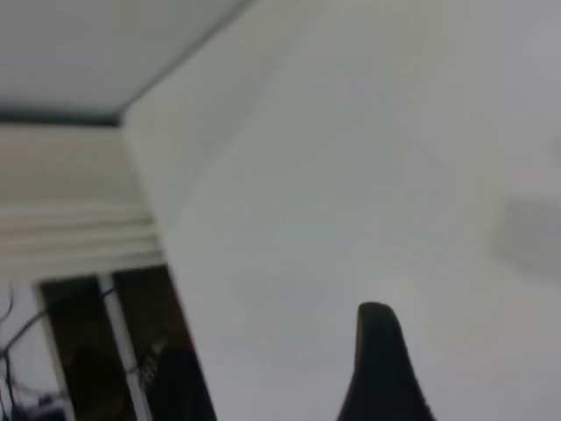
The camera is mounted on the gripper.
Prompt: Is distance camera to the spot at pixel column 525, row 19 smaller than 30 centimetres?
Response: No

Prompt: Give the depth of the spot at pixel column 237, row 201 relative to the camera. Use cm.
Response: 60.5 centimetres

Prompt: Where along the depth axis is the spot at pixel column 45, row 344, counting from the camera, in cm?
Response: 91.2 centimetres

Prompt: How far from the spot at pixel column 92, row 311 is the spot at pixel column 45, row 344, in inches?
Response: 5.7 inches

